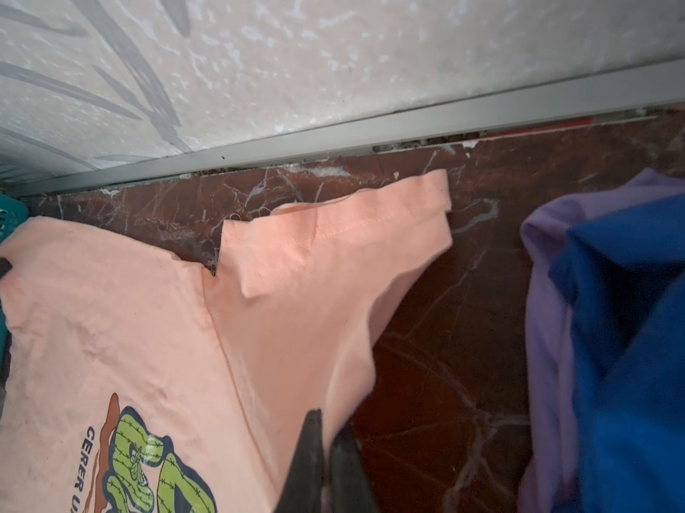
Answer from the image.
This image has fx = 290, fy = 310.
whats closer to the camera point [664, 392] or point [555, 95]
point [664, 392]
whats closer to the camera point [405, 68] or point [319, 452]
point [319, 452]
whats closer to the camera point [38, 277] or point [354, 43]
point [354, 43]
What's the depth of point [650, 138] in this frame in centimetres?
14.6 centimeters
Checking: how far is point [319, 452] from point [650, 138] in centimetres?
19.4 centimeters
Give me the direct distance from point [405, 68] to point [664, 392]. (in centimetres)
18.3 centimeters
